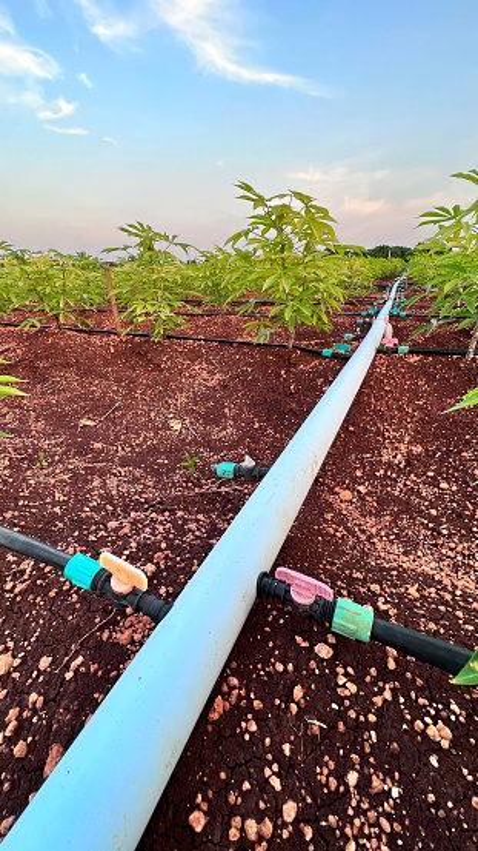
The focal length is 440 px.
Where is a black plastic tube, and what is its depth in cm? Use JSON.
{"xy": [421, 647], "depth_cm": 33.1}
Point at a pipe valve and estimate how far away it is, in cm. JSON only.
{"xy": [242, 470], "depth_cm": 61.0}
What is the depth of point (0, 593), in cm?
47.0
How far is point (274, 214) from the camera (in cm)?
86.9
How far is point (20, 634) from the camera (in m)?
0.423
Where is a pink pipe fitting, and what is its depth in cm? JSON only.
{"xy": [303, 587], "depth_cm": 36.1}
